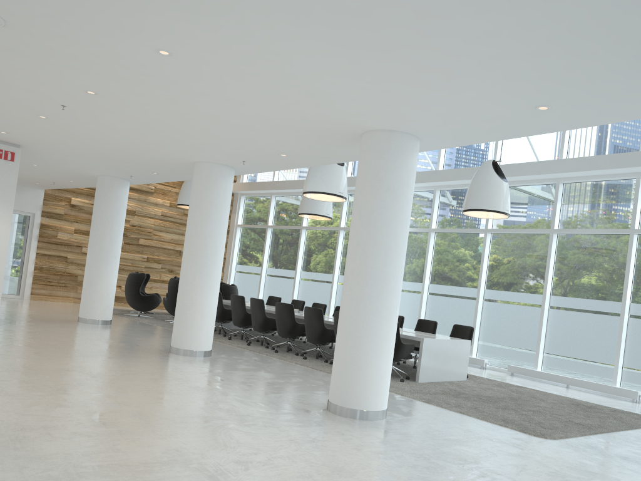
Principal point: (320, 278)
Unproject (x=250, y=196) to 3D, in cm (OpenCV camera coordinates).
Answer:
(-244, -287, 1940)

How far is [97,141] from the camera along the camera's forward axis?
8394 mm

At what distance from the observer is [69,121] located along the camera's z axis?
24.2ft

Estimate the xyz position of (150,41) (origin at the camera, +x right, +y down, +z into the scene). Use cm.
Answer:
(-135, -189, 442)

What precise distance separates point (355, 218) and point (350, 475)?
116 inches

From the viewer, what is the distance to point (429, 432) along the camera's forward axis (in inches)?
225

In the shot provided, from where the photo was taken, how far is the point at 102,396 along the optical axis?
5.48 meters

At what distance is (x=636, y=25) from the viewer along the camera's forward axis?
328cm

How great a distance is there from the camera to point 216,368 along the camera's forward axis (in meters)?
7.96

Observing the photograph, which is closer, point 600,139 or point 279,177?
point 600,139

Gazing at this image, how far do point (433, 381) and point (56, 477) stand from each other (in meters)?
6.92

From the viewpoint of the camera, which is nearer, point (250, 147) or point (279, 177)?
point (250, 147)

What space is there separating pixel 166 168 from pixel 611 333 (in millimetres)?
8985

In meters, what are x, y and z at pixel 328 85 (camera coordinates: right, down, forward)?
(0.07, -1.70, 4.87)

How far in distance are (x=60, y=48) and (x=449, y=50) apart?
3308 mm

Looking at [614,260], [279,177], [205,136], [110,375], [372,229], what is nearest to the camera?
[372,229]

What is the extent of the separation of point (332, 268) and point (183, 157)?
331 inches

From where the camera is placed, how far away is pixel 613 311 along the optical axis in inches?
426

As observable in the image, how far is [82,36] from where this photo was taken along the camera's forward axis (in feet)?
14.7

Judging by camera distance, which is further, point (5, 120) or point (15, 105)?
point (5, 120)

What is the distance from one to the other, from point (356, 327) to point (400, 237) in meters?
1.07

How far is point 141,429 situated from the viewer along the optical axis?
14.8 feet

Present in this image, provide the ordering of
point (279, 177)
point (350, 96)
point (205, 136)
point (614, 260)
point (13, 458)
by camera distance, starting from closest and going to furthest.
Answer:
point (13, 458)
point (350, 96)
point (205, 136)
point (614, 260)
point (279, 177)
